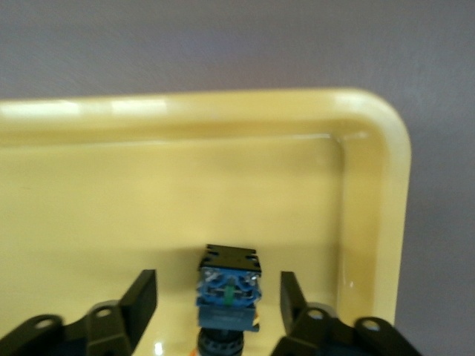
does the gripper need to shift left to line up with the yellow tray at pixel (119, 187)
[1] No
[2] Yes
[2] Yes
How far forward of the tool tip is the yellow tray, along the tool axis?
[1] 1.8 centimeters
[2] 0.8 centimeters
[1] 1.8 centimeters
